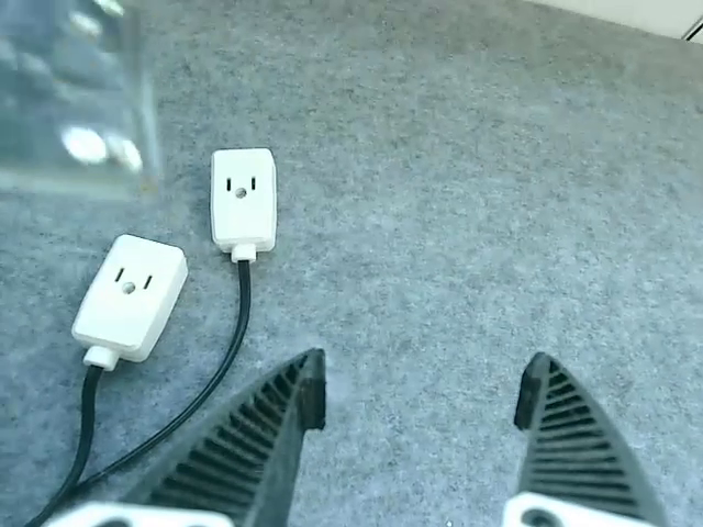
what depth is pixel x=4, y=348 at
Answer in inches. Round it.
8 inches
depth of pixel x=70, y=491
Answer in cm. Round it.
19 centimetres
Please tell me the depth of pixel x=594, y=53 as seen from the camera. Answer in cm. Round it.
44 centimetres
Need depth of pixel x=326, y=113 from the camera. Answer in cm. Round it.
32 centimetres
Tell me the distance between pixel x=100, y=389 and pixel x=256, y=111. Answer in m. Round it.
0.18 metres
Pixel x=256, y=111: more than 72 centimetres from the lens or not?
No
